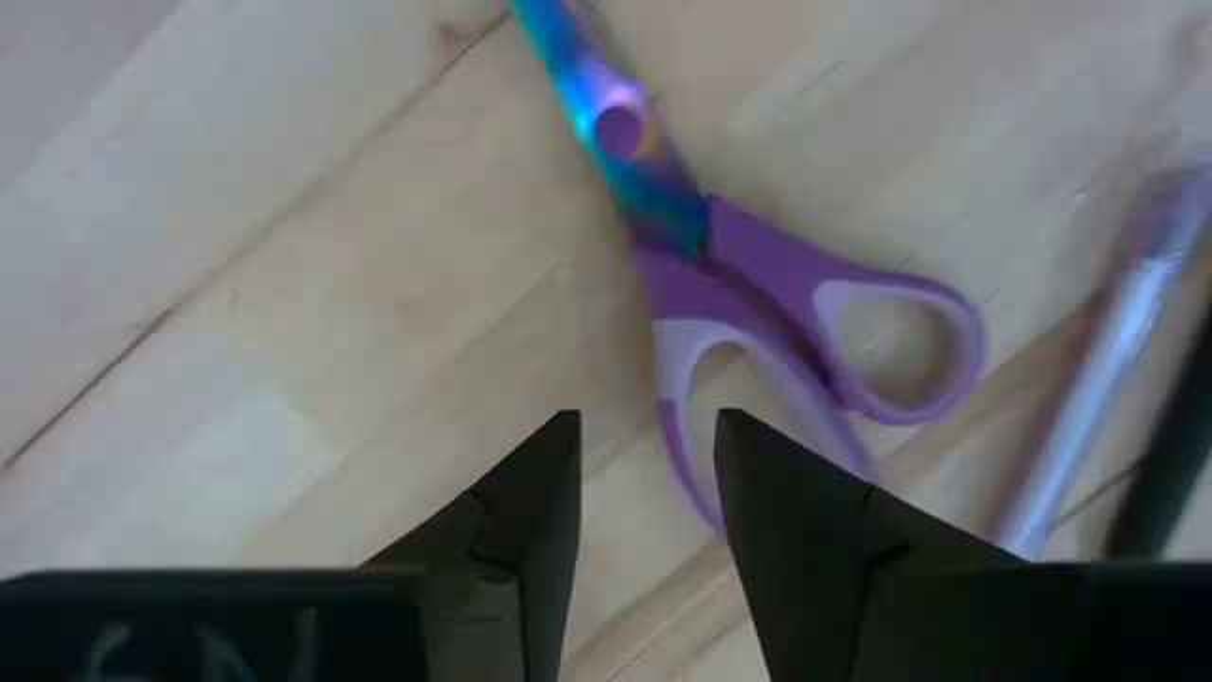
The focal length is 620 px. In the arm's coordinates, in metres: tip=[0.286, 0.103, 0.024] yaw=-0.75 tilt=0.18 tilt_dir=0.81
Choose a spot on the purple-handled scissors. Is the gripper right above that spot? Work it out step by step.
Purple-handled scissors: at (750, 290)
Where the gripper would land: (652, 403)
Offset right in the picture ≈ 0.020 m
Offset up in the picture ≈ 0.024 m
Picture right, in the arm's axes = (cos(yaw), sin(yaw)) = (cos(-0.75), sin(-0.75)) = (0.732, -0.682)
Picture up, in the arm's axes = (-sin(yaw), cos(yaw)) = (0.682, 0.732)
Move = offset right * picture right + offset up * picture up = 0.020 * (0.732, -0.682) + 0.024 * (0.682, 0.732) = (0.031, 0.004) m
New position = tip + move = (0.286, 0.103) + (0.031, 0.004) = (0.317, 0.107) m
Distance to move = sqrt(0.031^2 + 0.004^2) = 0.031 m
Lined up (within 0.02 m)? 0.031 >= 0.02, so no
